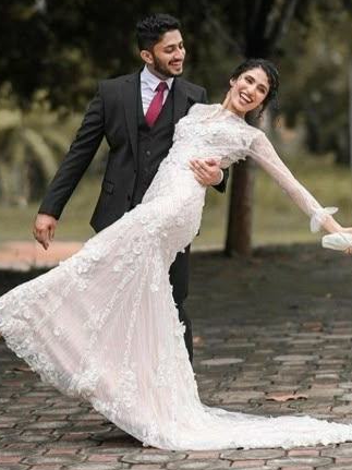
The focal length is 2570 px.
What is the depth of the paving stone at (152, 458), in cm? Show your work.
Edge pixels: (121, 457), (185, 456)
Real size: about 28.4 cm
Size in pixels = sqrt((185 - 121)^2 + (457 - 456)^2) = 64 px
Depth = focal length * real size / size in pixels = 2570 * 28.4 / 64 = 1140.4 cm
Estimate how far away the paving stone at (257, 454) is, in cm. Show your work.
Edge pixels: (218, 455), (287, 454)
Real size: about 30.6 cm
Size in pixels = sqrt((287 - 218)^2 + (455 - 454)^2) = 69 px
Depth = focal length * real size / size in pixels = 2570 * 30.6 / 69 = 1139.7 cm
